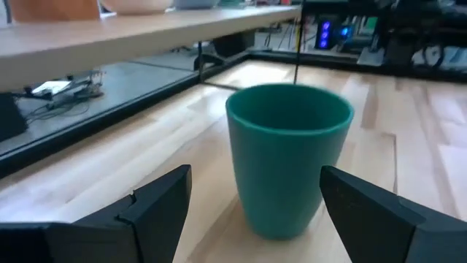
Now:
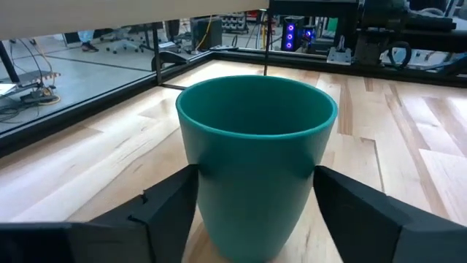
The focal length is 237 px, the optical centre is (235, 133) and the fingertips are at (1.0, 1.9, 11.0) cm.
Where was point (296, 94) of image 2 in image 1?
[319, 100]
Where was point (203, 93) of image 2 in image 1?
[245, 98]
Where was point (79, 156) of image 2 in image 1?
[142, 138]
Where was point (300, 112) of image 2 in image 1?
[322, 114]
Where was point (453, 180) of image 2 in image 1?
[466, 172]
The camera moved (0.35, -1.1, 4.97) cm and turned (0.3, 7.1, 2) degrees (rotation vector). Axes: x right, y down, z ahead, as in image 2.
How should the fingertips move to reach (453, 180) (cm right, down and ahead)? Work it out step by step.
In image 1: (466, 172)
Lens distortion: small
With the camera's turn undone = (466, 172) rotated by (-0.3, -7.1, -2) degrees = (416, 162)
Parallax in x = 416 − 453 = -37 px
Pixels from centre = 416 − 235 = 181 px
Depth = (focal length × move right − pixels from centre × move ahead) / parallax = (237 × 0.35 − 181 × 4.97) / (-37) = (82.95 − 899.57) / (-37) = -816.62 / (-37) = 22.1 cm
Right of the camera ≈ 20.6 cm
Down from the camera ≈ 4.4 cm
From the fingertips = (right, down, depth) − fingertips = (20.6, 4.4, 22.1) − (1.0, 1.9, 11.0) = (19.6, 2.5, 11.1) cm
Would closing now pinch that exact spot? no
